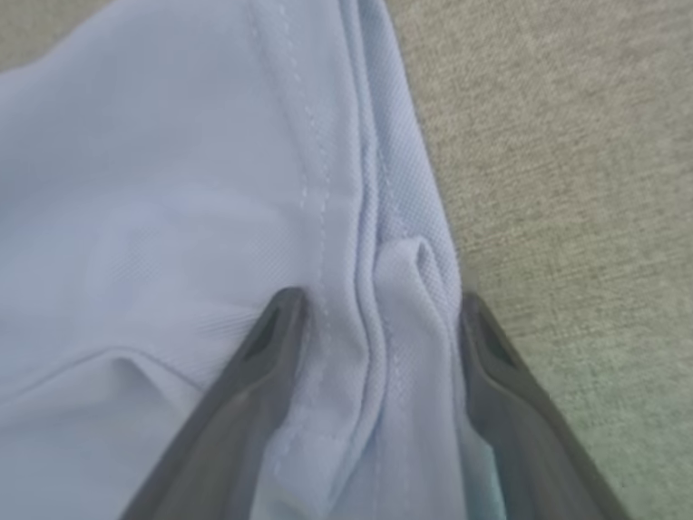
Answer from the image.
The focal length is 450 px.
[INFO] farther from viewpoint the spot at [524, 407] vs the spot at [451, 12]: spot at [451, 12]
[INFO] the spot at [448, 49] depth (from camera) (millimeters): 98
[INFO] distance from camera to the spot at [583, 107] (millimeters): 90
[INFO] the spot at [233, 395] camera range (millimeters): 79
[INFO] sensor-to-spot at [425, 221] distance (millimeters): 97
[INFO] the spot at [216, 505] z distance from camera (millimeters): 67
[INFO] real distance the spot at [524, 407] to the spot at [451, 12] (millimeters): 83
